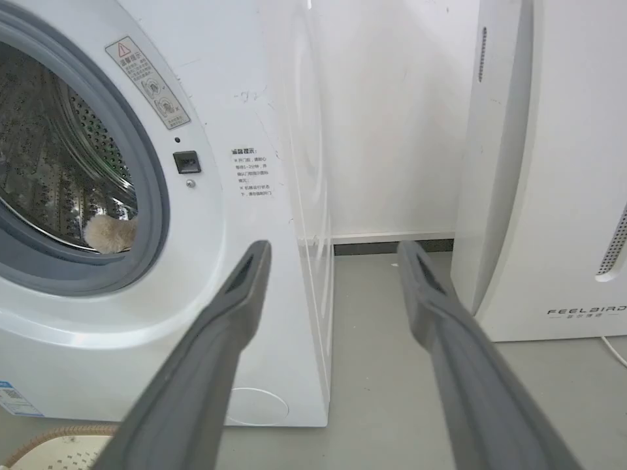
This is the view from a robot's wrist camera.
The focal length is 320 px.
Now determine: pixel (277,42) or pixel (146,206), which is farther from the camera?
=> pixel (146,206)
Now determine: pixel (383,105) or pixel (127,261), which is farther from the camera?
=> pixel (383,105)
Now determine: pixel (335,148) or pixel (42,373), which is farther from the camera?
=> pixel (335,148)
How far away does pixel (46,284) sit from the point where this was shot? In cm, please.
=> 43
